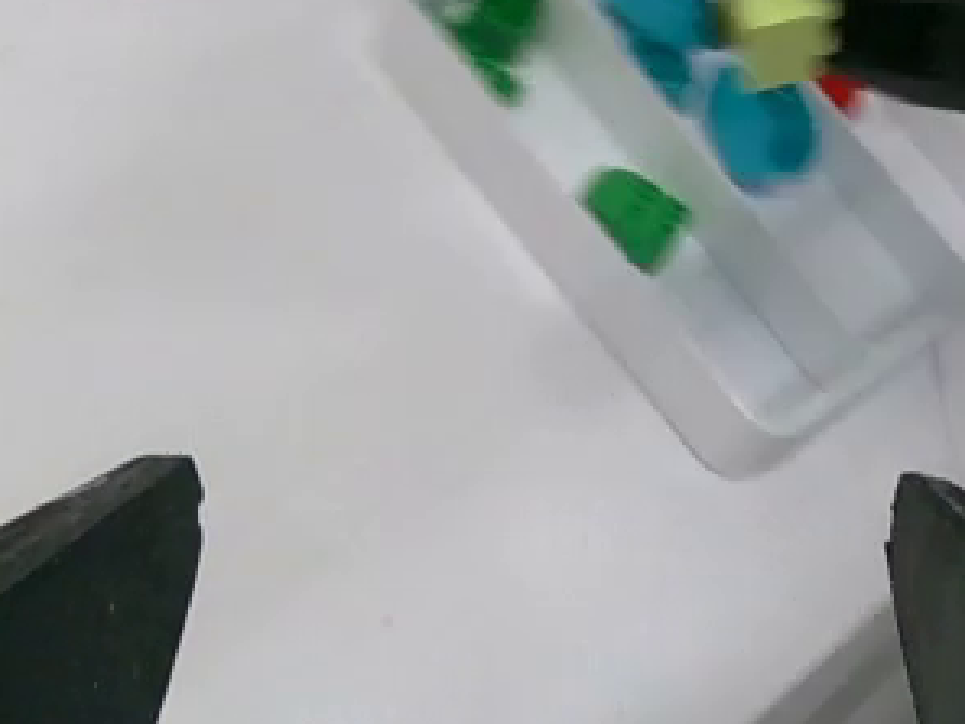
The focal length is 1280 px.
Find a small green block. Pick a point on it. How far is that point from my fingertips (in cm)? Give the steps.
Where the fingertips would meet: at (535, 495), depth ≈ 14.9 cm
Small green block: at (641, 219), depth ≈ 56.7 cm
Forward = object depth − fingertip depth = 56.7 − 14.9 = 41.8 cm
Right of the fingertips ≈ 3.0 cm
Down from the fingertips ≈ -7.6 cm
Total distance = √(forward² + right² + down²) = √(41.8² + 3.0² + (-7.6)²) = 42.6 cm
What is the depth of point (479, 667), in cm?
45.4
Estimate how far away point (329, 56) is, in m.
0.570
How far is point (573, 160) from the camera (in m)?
0.596
